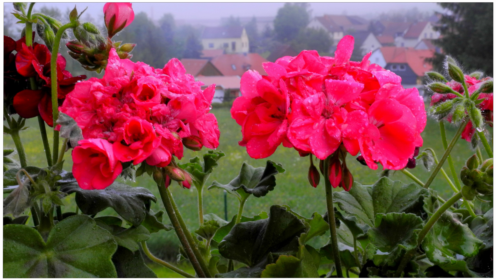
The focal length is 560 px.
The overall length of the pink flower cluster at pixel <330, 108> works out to 112mm.
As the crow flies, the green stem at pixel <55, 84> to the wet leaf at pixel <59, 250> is 103mm.
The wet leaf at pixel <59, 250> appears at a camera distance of 348mm.
